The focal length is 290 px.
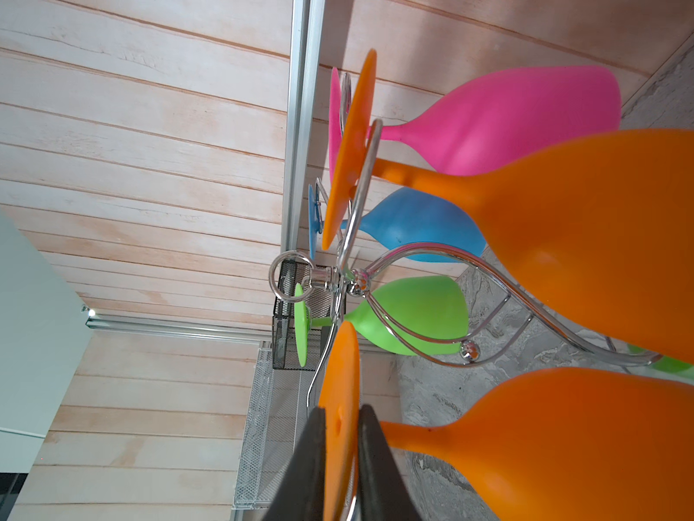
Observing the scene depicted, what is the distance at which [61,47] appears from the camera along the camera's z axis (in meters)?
0.334

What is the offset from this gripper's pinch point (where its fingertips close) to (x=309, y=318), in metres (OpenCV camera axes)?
(-0.033, 0.002, 0.180)

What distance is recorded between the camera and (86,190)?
51.0cm

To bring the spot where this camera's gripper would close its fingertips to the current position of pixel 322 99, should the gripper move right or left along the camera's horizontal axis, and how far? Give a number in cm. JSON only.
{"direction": "left", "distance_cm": 2.9}

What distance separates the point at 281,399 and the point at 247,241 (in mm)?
412

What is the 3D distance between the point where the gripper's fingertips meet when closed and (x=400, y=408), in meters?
0.946

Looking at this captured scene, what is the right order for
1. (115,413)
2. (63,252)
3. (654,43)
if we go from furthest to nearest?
(115,413), (63,252), (654,43)

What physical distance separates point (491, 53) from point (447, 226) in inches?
8.36

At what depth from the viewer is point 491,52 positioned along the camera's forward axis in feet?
1.076

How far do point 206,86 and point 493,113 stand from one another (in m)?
0.354

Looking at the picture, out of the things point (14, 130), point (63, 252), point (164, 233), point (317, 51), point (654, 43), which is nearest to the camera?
point (317, 51)

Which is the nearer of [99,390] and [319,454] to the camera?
[319,454]

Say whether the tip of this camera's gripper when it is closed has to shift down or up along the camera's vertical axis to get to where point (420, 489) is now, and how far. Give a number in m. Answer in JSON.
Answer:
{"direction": "down", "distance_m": 0.459}

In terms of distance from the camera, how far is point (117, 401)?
0.782 metres

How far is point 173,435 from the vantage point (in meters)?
0.777

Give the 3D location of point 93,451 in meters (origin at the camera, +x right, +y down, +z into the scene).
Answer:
(-0.639, 0.451, 0.723)

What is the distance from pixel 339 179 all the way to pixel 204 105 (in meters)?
0.382

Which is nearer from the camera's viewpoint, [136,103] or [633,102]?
[633,102]

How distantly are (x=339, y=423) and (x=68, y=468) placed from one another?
3.304 ft

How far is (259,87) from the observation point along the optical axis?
1.202ft

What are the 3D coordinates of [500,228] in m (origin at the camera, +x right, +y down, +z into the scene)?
(0.062, -0.012, 0.119)

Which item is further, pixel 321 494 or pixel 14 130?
pixel 14 130

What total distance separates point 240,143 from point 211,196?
0.431 ft

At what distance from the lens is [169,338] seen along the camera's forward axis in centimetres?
88.7

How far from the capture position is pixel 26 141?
0.434m

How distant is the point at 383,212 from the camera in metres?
0.283

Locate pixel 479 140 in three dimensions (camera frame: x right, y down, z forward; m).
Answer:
(0.080, -0.068, 0.178)
